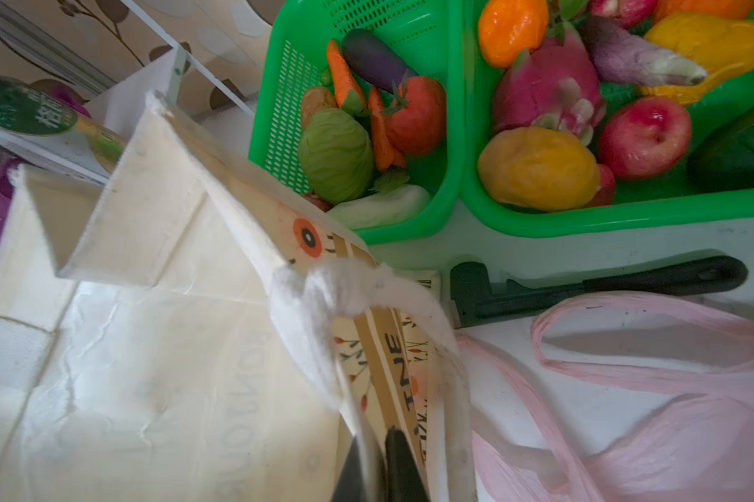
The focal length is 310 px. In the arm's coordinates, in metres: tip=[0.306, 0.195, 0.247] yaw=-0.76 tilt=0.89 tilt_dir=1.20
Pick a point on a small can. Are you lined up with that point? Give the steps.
Small can: at (26, 113)
Where the gripper would land if lowered straight down: (481, 406)
Offset right in the image ~ -0.343 m
Offset up in the image ~ 0.242 m
Image right, in the arm's axes = (cos(yaw), sin(yaw)) = (cos(-0.76), sin(-0.76)) = (0.725, -0.689)
Image up, in the arm's axes = (-sin(yaw), cos(yaw)) = (0.689, 0.725)
Move = offset right * image right + offset up * image up = -0.343 * (0.725, -0.689) + 0.242 * (0.689, 0.725) = (-0.082, 0.412) m
New position = tip + move = (0.306, 0.195) + (-0.082, 0.412) = (0.224, 0.607) m
Length of the move = sqrt((-0.082)**2 + 0.412**2) = 0.420 m
Lined up (within 0.02 m)? 0.420 >= 0.02, so no
